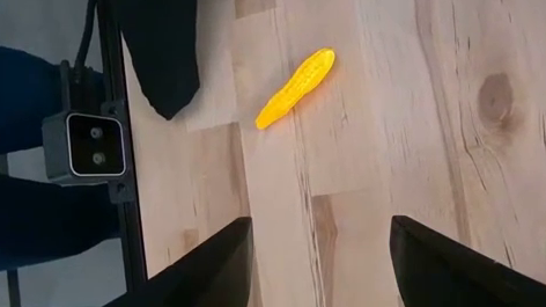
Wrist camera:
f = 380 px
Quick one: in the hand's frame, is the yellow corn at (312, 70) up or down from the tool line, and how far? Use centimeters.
Up 3.1 centimetres
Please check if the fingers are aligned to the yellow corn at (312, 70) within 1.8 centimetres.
No
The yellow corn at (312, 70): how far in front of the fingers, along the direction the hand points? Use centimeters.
13.4 centimetres
